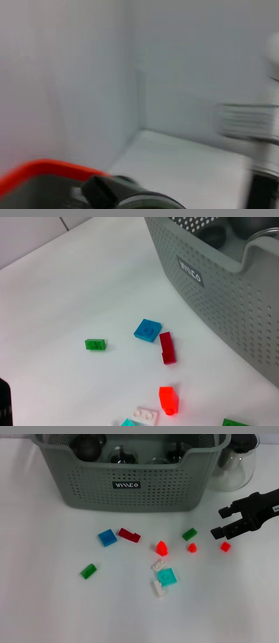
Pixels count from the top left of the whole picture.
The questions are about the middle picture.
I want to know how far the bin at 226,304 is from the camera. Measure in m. 0.265 m.
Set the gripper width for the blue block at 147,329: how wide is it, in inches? 1.3 in.
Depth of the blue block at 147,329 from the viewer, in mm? 400 mm.
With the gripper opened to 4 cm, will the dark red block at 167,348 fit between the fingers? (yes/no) Yes.
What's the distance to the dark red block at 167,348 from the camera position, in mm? 367 mm.
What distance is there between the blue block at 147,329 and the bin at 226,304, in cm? 15.8 cm.
